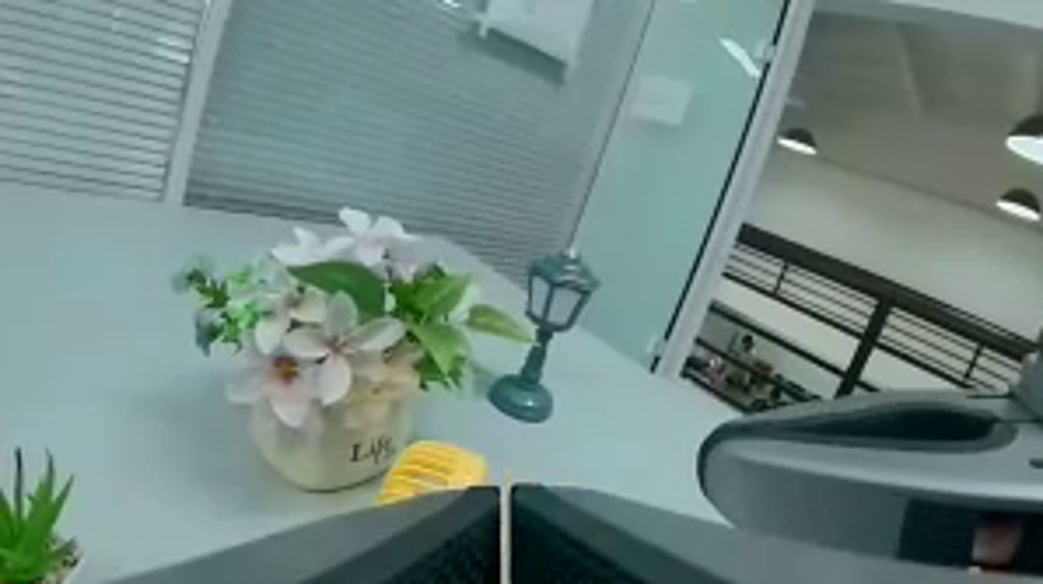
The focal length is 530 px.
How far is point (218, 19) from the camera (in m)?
0.791
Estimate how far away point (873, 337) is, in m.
1.953
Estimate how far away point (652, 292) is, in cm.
212.3
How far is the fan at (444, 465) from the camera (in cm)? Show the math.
Physical size: about 4.2 cm
Opposite edges: (385, 477), (481, 458)
Apparent size = sqrt((481 - 385)^2 + (477 - 458)^2) = 98 px
Depth = focal length * physical size / apparent size = 530 * 4.2 / 98 = 22.7 cm
